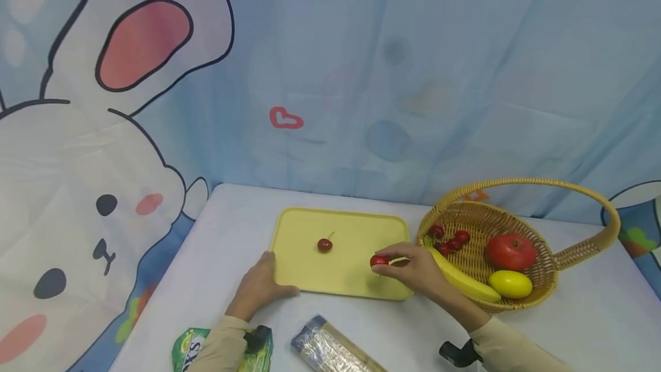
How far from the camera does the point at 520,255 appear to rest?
57.5 cm

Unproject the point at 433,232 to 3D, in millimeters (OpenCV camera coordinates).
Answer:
(231, 117, 645)

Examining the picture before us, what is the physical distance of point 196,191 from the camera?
65.8 centimetres

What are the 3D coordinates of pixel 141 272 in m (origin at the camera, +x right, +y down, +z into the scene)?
(-0.367, 0.187, 0.537)

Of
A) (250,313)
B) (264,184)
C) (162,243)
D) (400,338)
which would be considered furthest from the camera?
(264,184)

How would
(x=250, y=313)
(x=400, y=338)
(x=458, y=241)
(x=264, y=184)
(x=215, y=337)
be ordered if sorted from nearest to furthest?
1. (x=215, y=337)
2. (x=250, y=313)
3. (x=400, y=338)
4. (x=458, y=241)
5. (x=264, y=184)

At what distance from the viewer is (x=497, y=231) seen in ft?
2.180

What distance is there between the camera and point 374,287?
23.01 inches

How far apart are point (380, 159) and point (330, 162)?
0.374 ft

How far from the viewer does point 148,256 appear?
549mm

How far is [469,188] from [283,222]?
413 millimetres

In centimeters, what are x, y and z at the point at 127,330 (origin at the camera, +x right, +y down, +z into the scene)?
(-36.4, 28.8, 49.3)

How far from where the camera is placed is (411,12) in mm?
416

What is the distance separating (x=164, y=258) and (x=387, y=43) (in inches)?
24.58

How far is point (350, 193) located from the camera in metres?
0.740

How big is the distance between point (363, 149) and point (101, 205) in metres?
0.486

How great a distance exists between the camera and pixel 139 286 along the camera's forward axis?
52.6cm

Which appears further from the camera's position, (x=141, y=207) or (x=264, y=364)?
(x=141, y=207)

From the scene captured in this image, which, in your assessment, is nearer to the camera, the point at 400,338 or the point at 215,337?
the point at 215,337

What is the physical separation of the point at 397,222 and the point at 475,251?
0.182 metres

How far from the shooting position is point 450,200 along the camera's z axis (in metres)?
0.472

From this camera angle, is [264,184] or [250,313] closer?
[250,313]

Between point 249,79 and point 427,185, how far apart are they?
471 millimetres
